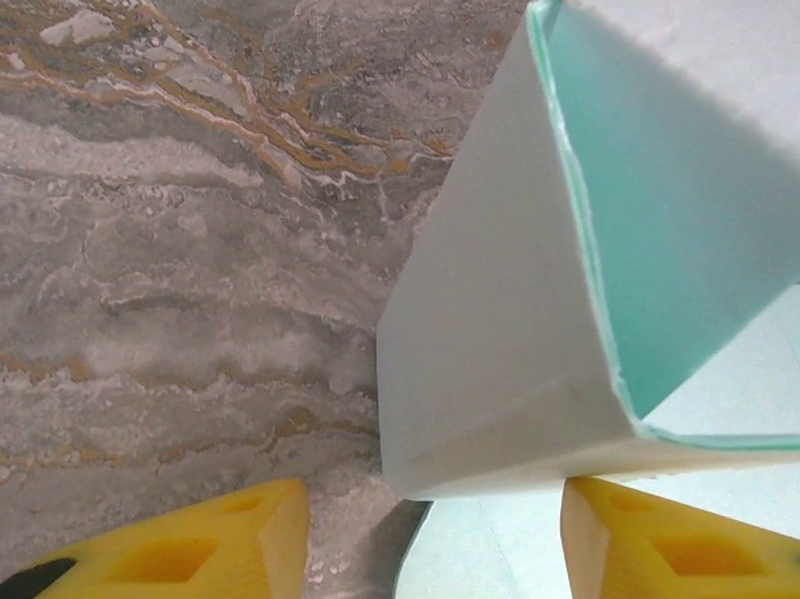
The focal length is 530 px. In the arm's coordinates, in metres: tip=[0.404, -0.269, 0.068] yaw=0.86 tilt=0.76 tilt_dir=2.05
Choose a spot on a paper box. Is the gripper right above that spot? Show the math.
Paper box: at (524, 365)
Where the gripper would land: (372, 488)
Error right in the picture ≈ 0.002 m
Error up in the picture ≈ 0.022 m
Picture right, in the arm's axes = (cos(yaw), sin(yaw)) = (cos(0.86), sin(0.86)) = (0.652, 0.758)
Picture up, in the arm's axes = (-sin(yaw), cos(yaw)) = (-0.758, 0.652)
Move = error right × picture right + error up × picture up = 0.002 × (0.652, 0.758) + 0.022 × (-0.758, 0.652) = (-0.015, 0.016) m
Target = tip + move = (0.404, -0.269) + (-0.015, 0.016) = (0.389, -0.253) m
Length of the move = √((-0.015)² + 0.016²) = 0.022 m
Lined up (within 0.02 m)? 0.022 ≥ 0.02, so no
